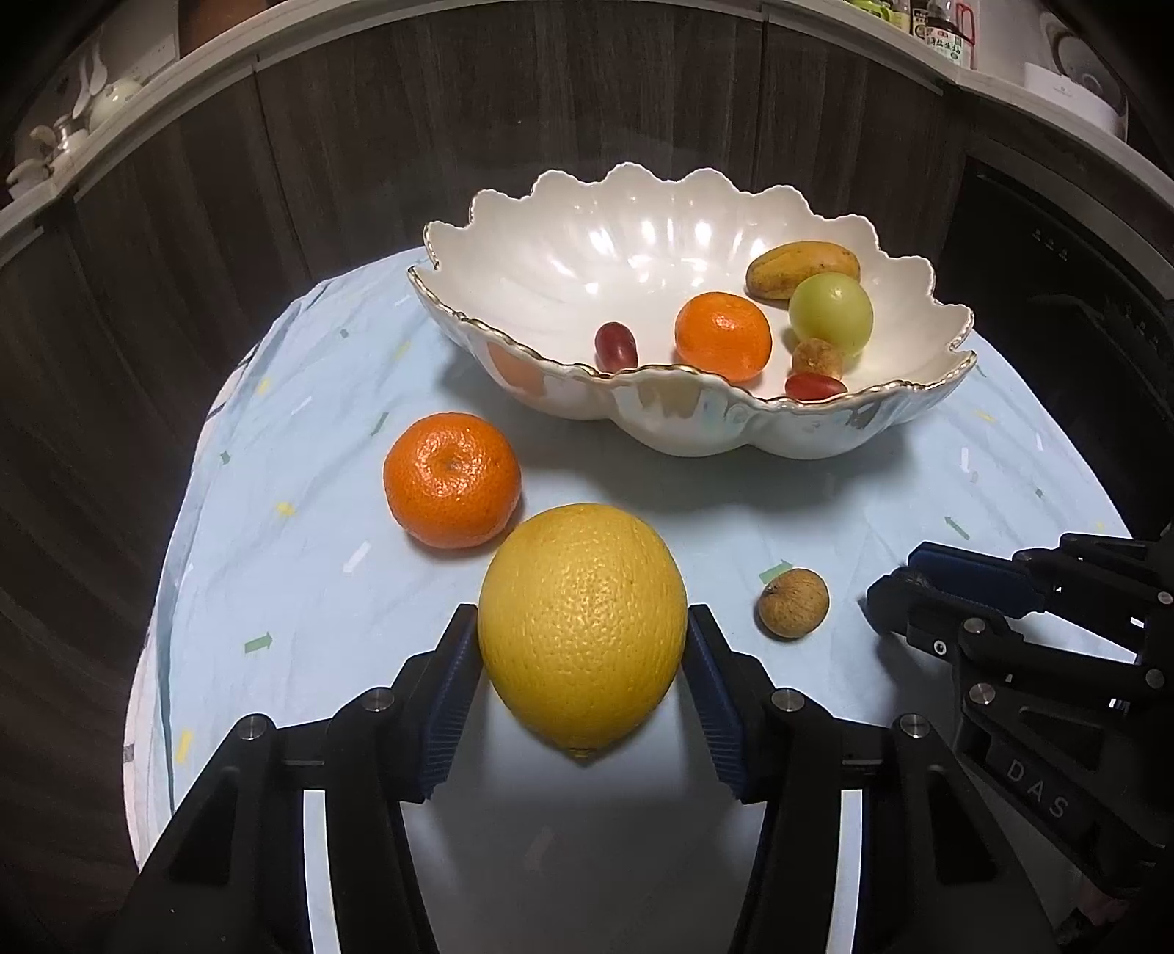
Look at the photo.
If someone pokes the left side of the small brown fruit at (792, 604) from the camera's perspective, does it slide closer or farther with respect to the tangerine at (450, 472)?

farther

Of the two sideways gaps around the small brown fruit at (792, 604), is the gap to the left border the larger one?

yes

